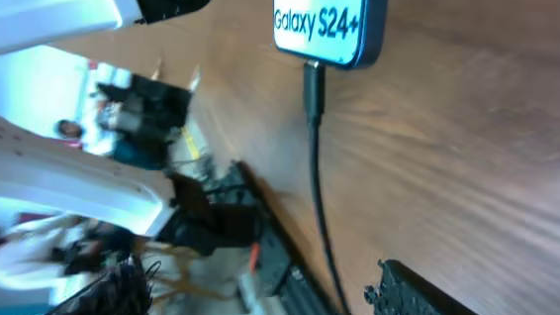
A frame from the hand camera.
**Question:** whether the surface at x=493, y=19 is farther from the viewer than the charger at pixel x=314, y=89
**Answer:** Yes

**Question:** Which is the more distant of the surface at x=397, y=124 and the surface at x=539, y=306?
**Answer:** The surface at x=397, y=124, by depth.

**Question:** Which of the surface at x=526, y=273 or the surface at x=444, y=76 is the shorter distance from the camera?
**Answer:** The closer one is the surface at x=526, y=273.

**Question:** What's the camera depth reading for the surface at x=383, y=197?
**Answer:** The surface at x=383, y=197 sits about 326 mm away.

**Question:** Say whether the surface at x=253, y=214 is located less than 300 mm from the camera that shot this.
**Answer:** No

